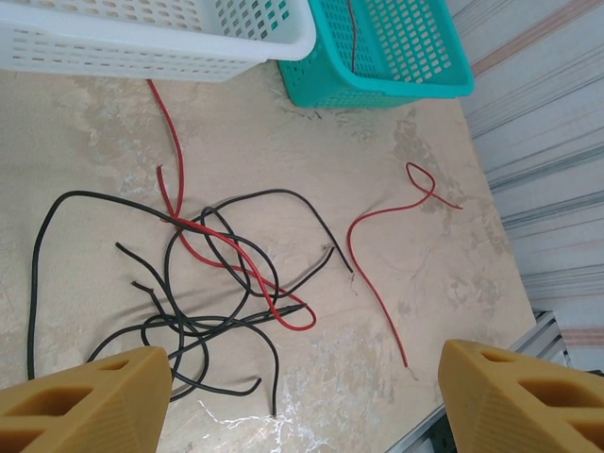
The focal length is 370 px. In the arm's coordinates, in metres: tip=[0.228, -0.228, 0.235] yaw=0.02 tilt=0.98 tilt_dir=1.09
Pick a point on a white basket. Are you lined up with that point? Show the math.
White basket: pixel (183, 40)
Going straight down, the gripper lands at: (120, 360)
Gap right in the image: about -0.016 m (measured in the arm's xy plane; from this camera angle, the point appears right of the landing spot)
Gap up in the image: about 0.192 m
Image right, in the arm's axes = (cos(yaw), sin(yaw)) = (cos(0.02), sin(0.02)) = (1.000, 0.020)
Image up, in the arm's axes = (-sin(yaw), cos(yaw)) = (-0.020, 1.000)
Move = gap right * image right + gap up * image up = -0.016 * (1.000, 0.020) + 0.192 * (-0.020, 1.000) = (-0.020, 0.192) m
Target = tip + move = (0.228, -0.228) + (-0.020, 0.192) = (0.208, -0.036) m
Length of the move = sqrt((-0.020)^2 + 0.192^2) = 0.193 m
Lined up (within 0.02 m)? 0.193 >= 0.02, so no
